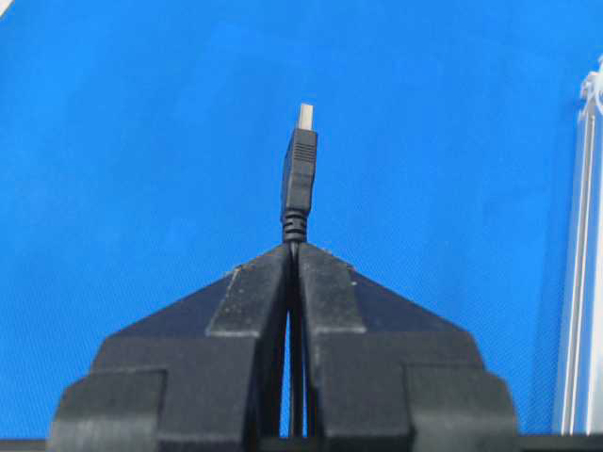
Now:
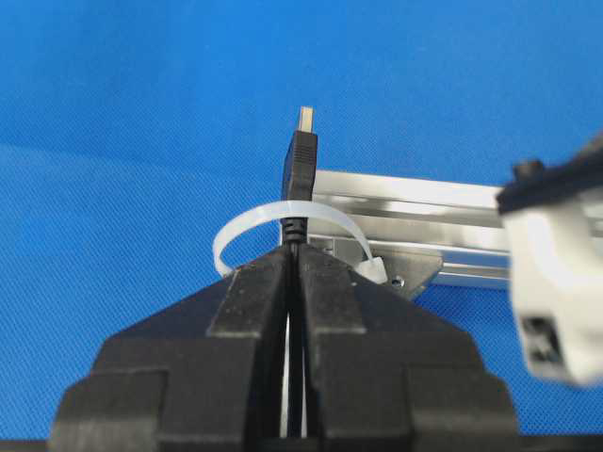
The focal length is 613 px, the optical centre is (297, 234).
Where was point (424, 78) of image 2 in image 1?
out of view
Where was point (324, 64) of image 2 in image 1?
out of view
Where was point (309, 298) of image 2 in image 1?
on the gripper
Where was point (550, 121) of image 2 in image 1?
out of view
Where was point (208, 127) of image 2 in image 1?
[530, 23]
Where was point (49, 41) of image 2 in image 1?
out of view
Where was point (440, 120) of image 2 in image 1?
out of view
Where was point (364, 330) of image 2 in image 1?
on the gripper
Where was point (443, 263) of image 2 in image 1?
out of view
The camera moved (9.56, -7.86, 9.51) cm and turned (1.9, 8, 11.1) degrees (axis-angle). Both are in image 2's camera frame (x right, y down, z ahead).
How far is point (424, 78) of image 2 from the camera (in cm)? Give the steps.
Match in image 1: out of view, so can't triangulate
Depth ≈ 29.1 cm
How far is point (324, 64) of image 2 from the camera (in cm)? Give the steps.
Match in image 1: out of view, so can't triangulate
Depth ≈ 29.0 cm
